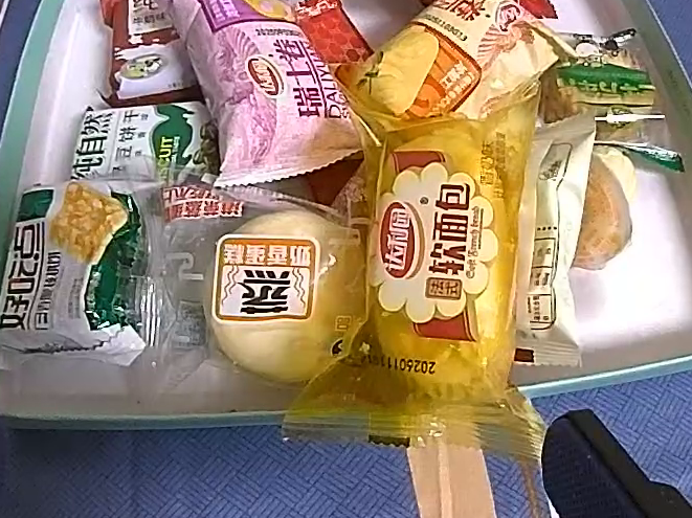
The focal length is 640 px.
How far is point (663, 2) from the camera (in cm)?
28.2
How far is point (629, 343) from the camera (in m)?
0.203
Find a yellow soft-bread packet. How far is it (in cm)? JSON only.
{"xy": [424, 369], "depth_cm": 16.1}
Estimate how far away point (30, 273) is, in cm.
22.7
